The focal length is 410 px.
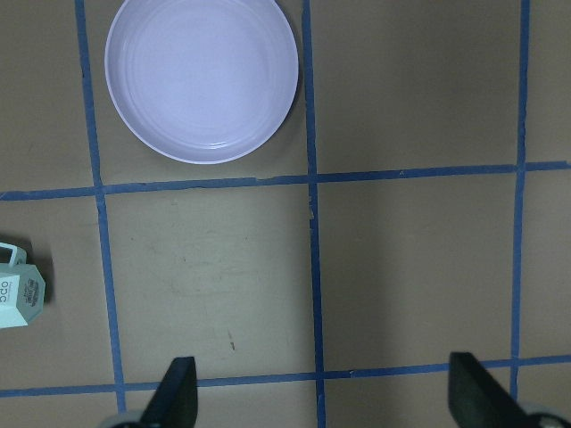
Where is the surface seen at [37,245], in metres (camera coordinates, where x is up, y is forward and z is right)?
(-0.034, 0.473, -0.286)

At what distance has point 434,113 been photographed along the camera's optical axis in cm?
46.5

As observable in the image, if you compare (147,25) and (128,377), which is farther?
(128,377)

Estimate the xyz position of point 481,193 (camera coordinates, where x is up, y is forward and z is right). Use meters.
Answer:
(0.025, 0.479, 0.224)

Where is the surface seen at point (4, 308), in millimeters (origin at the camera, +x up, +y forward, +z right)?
(-94, 416, -286)

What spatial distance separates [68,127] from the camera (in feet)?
1.498

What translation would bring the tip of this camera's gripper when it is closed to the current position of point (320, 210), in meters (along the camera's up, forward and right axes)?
(0.063, 0.316, 0.025)

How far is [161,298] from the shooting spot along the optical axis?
485 millimetres

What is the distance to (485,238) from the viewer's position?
486 mm

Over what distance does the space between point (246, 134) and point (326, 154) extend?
0.304ft

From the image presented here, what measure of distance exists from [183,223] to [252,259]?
0.294ft

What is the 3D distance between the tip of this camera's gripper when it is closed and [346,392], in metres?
0.386

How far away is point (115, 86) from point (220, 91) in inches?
4.29

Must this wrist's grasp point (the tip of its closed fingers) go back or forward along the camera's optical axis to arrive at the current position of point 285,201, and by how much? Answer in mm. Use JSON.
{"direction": "forward", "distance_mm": 313}

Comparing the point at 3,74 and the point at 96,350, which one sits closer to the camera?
the point at 3,74

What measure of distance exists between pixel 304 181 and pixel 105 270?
25.2cm

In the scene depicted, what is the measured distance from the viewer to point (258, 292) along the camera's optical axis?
0.487 meters

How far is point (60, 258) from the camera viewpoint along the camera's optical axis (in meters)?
0.476

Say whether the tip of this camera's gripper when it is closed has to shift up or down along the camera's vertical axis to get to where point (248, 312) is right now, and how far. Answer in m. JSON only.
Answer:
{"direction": "down", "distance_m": 0.057}

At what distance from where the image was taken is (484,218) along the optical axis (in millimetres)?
483

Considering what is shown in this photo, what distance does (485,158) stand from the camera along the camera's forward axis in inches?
18.63

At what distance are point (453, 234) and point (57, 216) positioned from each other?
45.6 cm

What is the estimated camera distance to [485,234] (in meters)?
0.485

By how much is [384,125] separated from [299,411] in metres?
0.358
